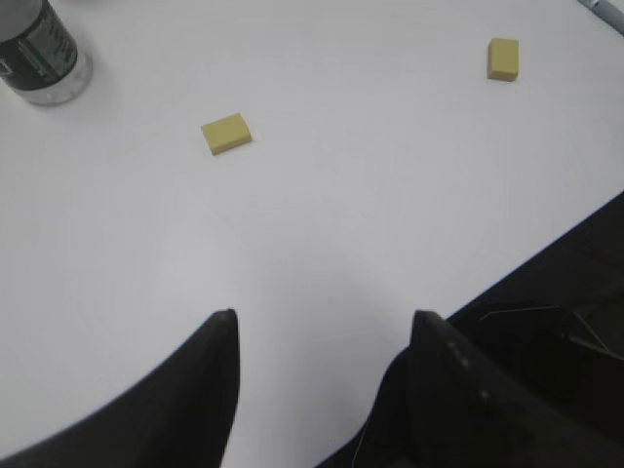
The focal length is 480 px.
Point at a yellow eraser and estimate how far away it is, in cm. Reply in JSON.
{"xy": [226, 134], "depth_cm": 35.7}
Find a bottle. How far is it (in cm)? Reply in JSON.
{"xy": [44, 65], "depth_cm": 33.4}
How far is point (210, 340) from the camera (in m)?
0.099
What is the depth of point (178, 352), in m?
0.095
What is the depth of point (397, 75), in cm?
38.6
